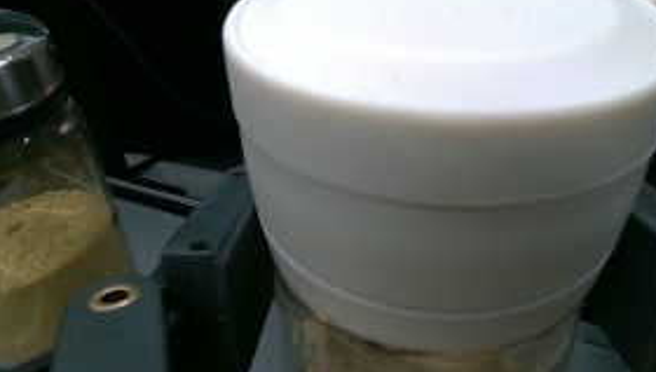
(1) How much distance separates the camera from pixel (x=535, y=286)?
Solution: 2.4 inches
(2) Please tell me whether pixel (x=66, y=120) or pixel (x=652, y=242) is farther from the camera.
Solution: pixel (x=66, y=120)
(3) Estimate the camera's range to pixel (x=36, y=239).
Solution: 6.1 inches
(4) Identify whichever of pixel (x=76, y=211) and pixel (x=254, y=31) lies farther from the camera.
Solution: pixel (x=76, y=211)
(5) Distance of the white-lidded jar at (x=455, y=111) from the lens?
Solution: 1.9 inches
(6) Need depth of pixel (x=603, y=66) from the camera.
Solution: 2.1 inches
(7) Measure how far the white-lidded jar at (x=455, y=111) and pixel (x=66, y=120) are from each other.
Solution: 5.5 inches
